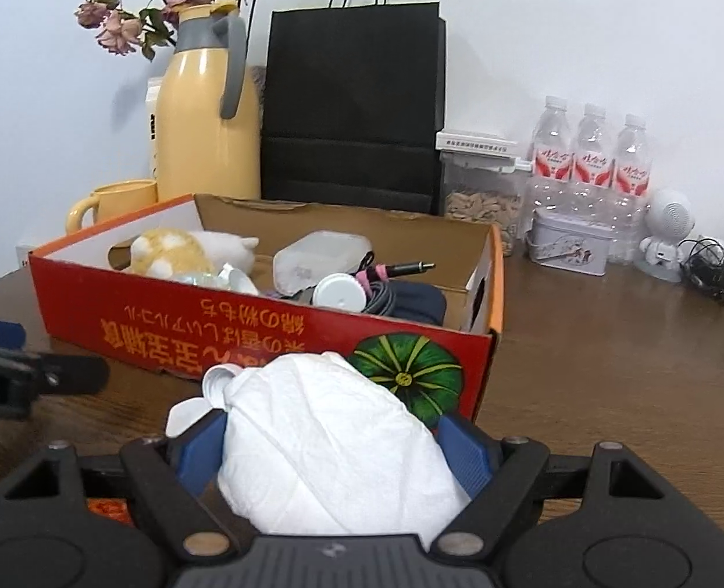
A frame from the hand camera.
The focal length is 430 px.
Prompt: What is the Euclidean distance between the round white lid seen at (341,292) and the red cardboard box seen at (248,326)?
Response: About 0.060 metres, straight-line.

Prompt: how far away is the black paper bag seen at (355,111) from the table seen at (626,390)
Response: I get 0.465 metres.

Prompt: How far away does the yellow mug seen at (120,201) sit from the point where this was shot?
Response: I'd say 0.479 metres.

Prompt: So is the yellow thermos jug seen at (210,128) further from the camera than 0.7 metres, would you say? Answer yes or no.
Response: No

Prompt: Checking: how far is the black paper bag seen at (355,111) from my camera right now?
Response: 0.547 metres, roughly.

Prompt: The round white lid seen at (341,292) further away than the pink-banded plug seen at (393,271)? Answer yes or no.
Response: No

Prompt: How far does the camera sit from the surface at (456,273)?
Response: Maybe 0.404 metres.

